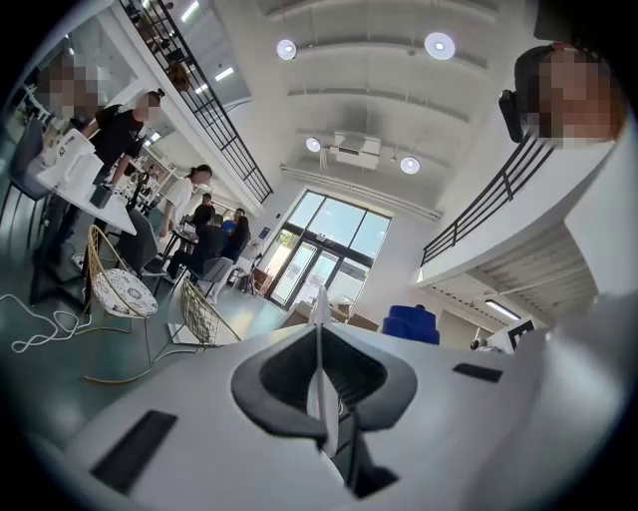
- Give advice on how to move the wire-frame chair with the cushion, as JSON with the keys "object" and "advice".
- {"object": "wire-frame chair", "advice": "Grip it firmly by the frame, keep the cushion from sliding off, and lift it clear of the cable on the floor."}
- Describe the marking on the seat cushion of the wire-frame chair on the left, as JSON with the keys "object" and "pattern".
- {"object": "chair cushion", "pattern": "dark speckles or small shapes on a pale background"}
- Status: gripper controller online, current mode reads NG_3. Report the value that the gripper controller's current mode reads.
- NG_3
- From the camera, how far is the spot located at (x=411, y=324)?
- Estimated at 0.16 m.
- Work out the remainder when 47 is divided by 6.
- 5
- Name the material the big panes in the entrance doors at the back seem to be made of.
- Clear glass
